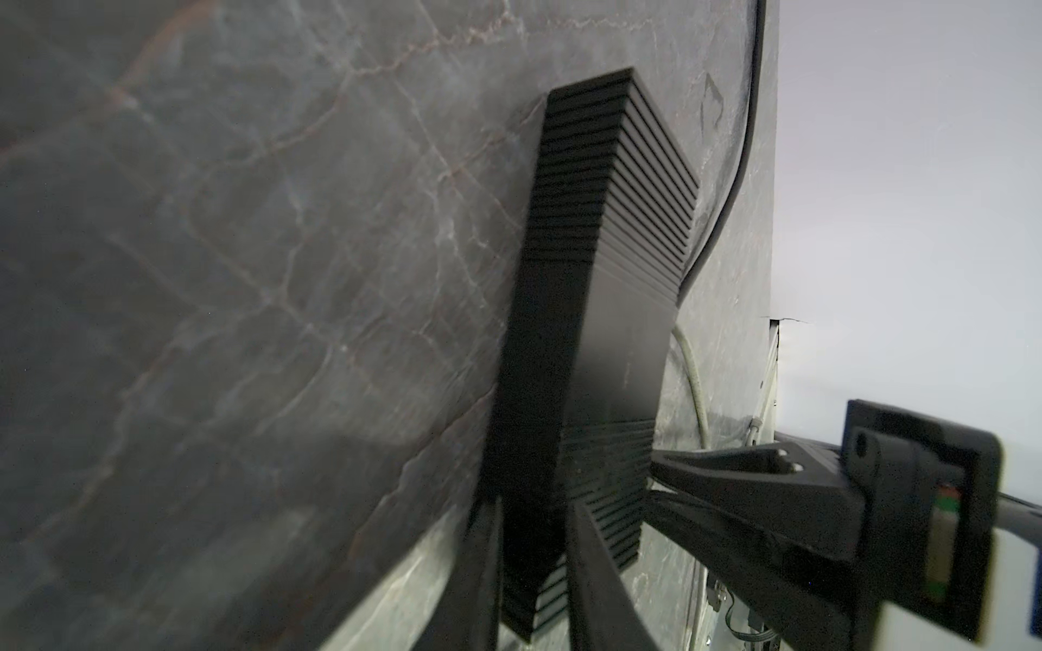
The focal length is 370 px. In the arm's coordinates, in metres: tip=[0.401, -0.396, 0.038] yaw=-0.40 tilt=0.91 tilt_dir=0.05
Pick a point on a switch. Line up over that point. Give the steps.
Switch: pixel (609, 254)
Spot straight below the gripper: (520, 529)
Offset right in the image ≈ 0.026 m
Offset up in the image ≈ 0.067 m
Image right, in the arm's axes = (cos(yaw), sin(yaw)) = (cos(-0.40), sin(-0.40)) = (0.921, -0.389)
Image up, in the arm's axes = (-sin(yaw), cos(yaw)) = (0.389, 0.921)
Move = offset right · image right + offset up · image up = 0.026 · (0.921, -0.389) + 0.067 · (0.389, 0.921) = (0.050, 0.052) m
Target = tip + move = (0.401, -0.396) + (0.050, 0.052) = (0.451, -0.344) m
Distance to move = √(0.050² + 0.052²) = 0.072 m
Already lined up (within 0.02 m)? 0.072 ≥ 0.02, so no
